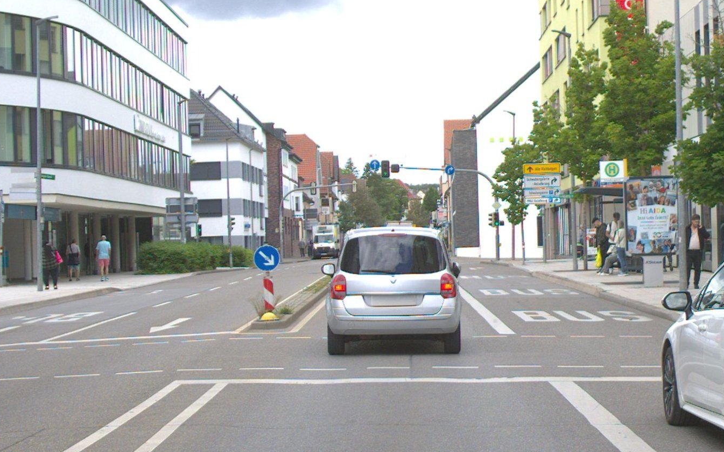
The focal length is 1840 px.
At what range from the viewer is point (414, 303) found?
71.0ft

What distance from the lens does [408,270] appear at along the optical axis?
21829 mm

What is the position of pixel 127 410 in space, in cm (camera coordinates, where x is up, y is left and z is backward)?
(-158, 201, -1588)

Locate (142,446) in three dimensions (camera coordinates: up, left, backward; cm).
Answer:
(-155, 155, -1308)

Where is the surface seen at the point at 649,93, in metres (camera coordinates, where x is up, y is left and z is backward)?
(3.23, -7.08, -45.16)

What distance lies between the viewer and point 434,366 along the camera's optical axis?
68.0ft

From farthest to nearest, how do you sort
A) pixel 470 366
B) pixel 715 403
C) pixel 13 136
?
pixel 13 136 → pixel 470 366 → pixel 715 403

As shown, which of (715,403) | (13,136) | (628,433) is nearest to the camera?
(715,403)

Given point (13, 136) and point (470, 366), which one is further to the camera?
point (13, 136)

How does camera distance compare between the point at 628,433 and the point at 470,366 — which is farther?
the point at 470,366

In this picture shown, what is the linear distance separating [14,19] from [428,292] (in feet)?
183

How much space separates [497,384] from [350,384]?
4.83 feet

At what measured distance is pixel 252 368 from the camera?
20.8m

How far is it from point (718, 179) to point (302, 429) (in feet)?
63.2

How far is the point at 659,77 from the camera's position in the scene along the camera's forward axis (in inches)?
1766

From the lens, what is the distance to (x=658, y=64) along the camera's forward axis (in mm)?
45328

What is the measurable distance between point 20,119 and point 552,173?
22.4 metres

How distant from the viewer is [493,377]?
19.4 metres

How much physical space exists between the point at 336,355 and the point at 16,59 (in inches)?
2117

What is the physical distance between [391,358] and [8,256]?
164ft

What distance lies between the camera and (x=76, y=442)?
1343 cm

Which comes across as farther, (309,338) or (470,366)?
(309,338)

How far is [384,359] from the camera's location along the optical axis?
21.7 metres
